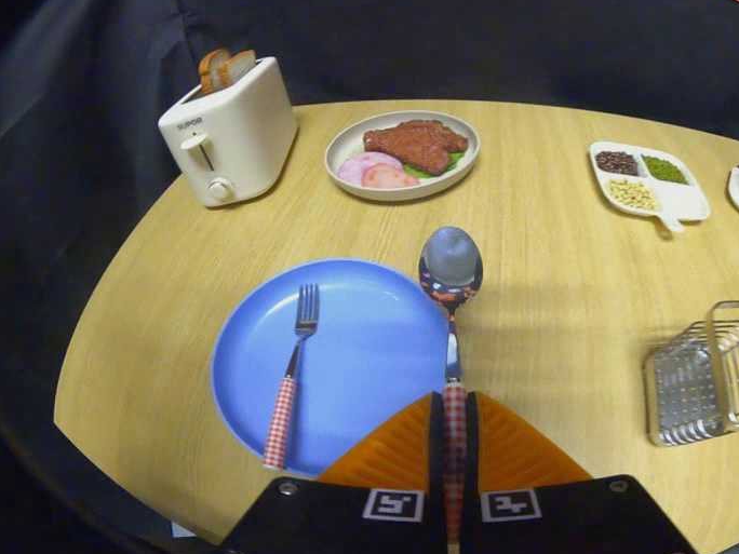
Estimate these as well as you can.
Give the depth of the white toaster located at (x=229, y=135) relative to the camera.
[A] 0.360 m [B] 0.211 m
A
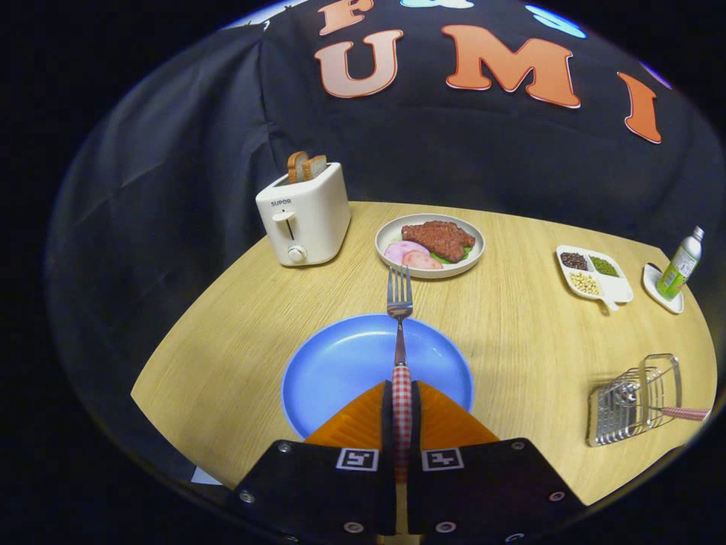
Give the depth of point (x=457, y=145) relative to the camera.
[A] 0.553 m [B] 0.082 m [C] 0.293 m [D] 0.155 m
A
